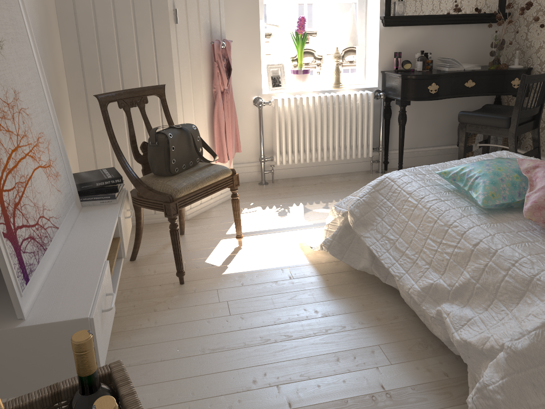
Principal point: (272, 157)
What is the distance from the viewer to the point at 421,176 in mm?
2140

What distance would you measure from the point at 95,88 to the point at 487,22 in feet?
10.1

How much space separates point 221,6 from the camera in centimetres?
310

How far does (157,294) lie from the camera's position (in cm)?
219

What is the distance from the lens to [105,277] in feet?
4.94

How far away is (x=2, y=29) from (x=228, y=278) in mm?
1437

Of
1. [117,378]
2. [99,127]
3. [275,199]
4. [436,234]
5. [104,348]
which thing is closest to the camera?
[117,378]

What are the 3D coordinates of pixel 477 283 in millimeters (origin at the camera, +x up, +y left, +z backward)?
(-397, -646, -1483)

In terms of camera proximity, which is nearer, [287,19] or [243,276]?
[243,276]

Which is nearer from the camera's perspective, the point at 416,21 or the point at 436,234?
the point at 436,234

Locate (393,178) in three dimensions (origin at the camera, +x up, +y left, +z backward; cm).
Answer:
(-10, -56, -219)

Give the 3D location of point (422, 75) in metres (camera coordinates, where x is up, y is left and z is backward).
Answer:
(0.59, -1.09, -3.39)

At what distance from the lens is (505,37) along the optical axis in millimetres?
3622

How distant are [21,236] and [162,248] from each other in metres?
1.32

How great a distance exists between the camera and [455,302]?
5.07 ft

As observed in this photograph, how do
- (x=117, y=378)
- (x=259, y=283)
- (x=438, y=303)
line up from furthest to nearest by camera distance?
(x=259, y=283)
(x=438, y=303)
(x=117, y=378)

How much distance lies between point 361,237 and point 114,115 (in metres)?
1.64

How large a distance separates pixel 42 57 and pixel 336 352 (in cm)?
187

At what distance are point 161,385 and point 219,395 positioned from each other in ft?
0.70

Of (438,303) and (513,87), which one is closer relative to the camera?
(438,303)

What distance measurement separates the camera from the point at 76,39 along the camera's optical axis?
2.66m

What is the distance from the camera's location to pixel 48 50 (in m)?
2.36

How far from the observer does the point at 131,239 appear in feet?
9.13
